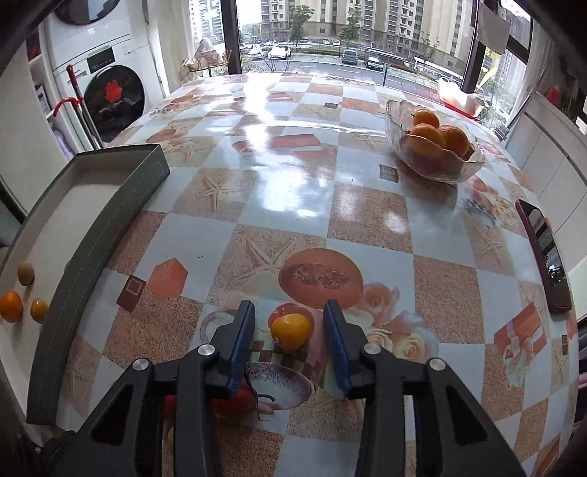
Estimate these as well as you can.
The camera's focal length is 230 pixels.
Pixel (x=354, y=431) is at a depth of 0.09 meters.
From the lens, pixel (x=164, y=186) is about 0.19 meters away.
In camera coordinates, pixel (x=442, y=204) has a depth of 0.18 meters.
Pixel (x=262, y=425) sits 0.09 meters from the camera.
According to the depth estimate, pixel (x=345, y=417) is 0.09 meters from the camera.
